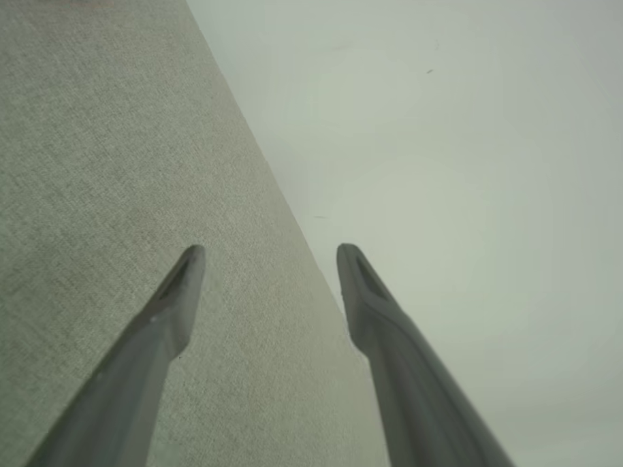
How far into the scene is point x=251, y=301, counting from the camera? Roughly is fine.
Approximately 10 inches.
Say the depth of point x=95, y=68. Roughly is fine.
I'd say 7 inches.
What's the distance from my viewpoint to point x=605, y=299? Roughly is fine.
I'd estimate 29 inches.
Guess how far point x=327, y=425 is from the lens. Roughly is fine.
It's about 14 inches away.
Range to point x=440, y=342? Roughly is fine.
Looks like 33 inches.
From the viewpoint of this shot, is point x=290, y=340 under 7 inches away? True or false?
false
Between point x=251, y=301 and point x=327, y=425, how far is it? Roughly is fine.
Close to 7 inches.
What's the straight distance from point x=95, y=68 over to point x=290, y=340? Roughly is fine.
About 10 inches.
